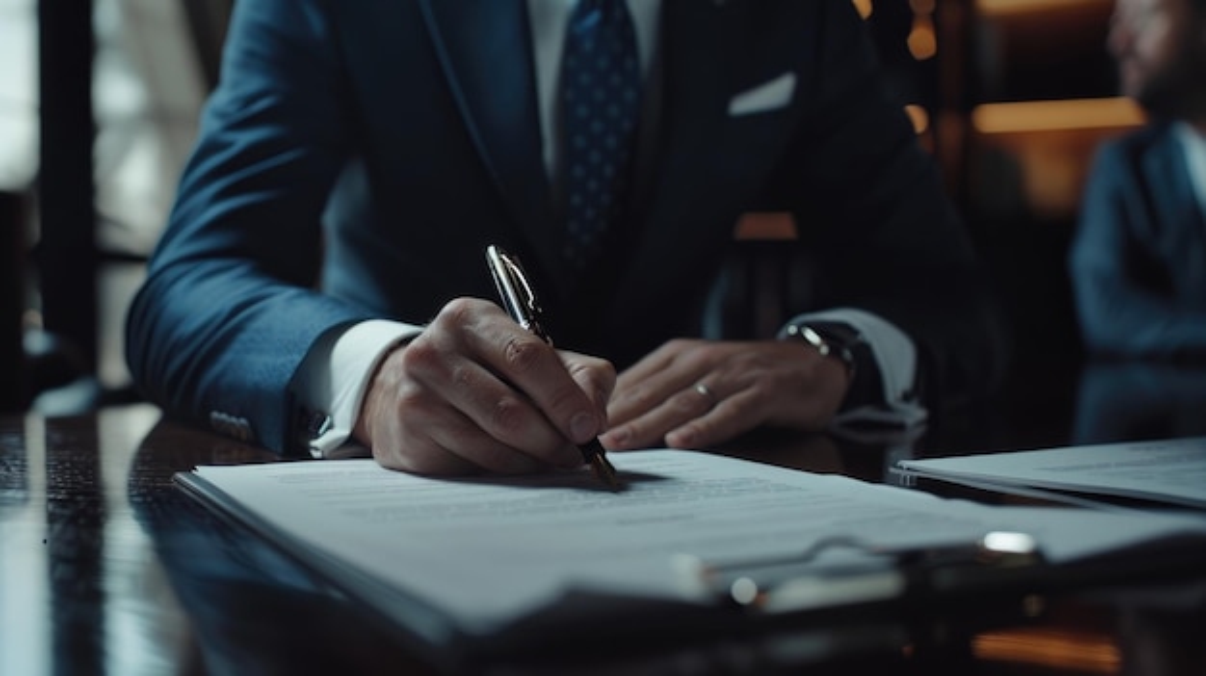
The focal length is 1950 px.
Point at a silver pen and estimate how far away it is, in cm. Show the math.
Pixel: (530, 322)
Edge pixels: (492, 245), (613, 488)
Apparent size = sqrt((613 - 492)^2 + (488 - 245)^2) = 271 px
Real size: about 12.3 cm
Depth = focal length * real size / apparent size = 1950 * 12.3 / 271 = 88.5 cm
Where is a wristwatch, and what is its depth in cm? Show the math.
Pixel: (827, 339)
Edge pixels: (788, 324), (854, 351)
Apparent size = sqrt((854 - 788)^2 + (351 - 324)^2) = 71 px
Real size: about 4.1 cm
Depth = focal length * real size / apparent size = 1950 * 4.1 / 71 = 112.6 cm
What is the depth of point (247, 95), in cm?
120.9
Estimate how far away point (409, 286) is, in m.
1.307
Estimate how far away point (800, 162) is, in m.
1.403
